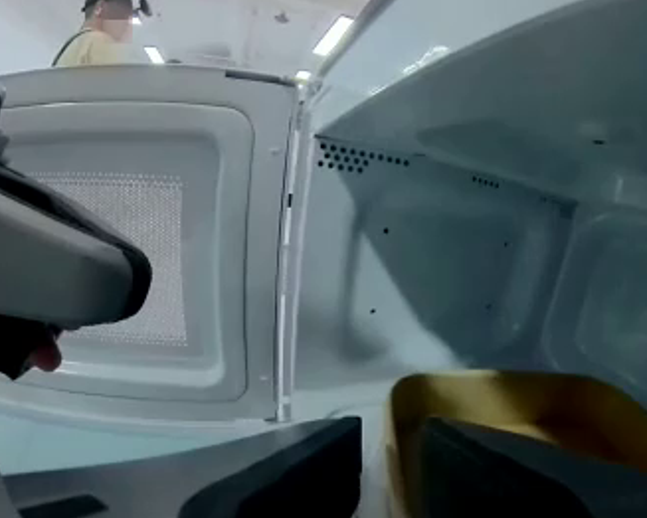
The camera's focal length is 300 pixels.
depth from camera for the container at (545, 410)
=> 13.9 centimeters
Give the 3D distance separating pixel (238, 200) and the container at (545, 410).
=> 22.8 centimeters
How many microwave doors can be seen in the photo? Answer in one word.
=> One
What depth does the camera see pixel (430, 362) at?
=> 23.8 centimeters
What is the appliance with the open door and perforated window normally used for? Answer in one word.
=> Heating
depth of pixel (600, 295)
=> 20.5 centimeters
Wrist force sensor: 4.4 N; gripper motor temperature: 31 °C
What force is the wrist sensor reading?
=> The wrist force sensor is reading 4.4 N.
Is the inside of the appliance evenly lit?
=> No, parts of the inside are brightly lit while other parts are in shadow.
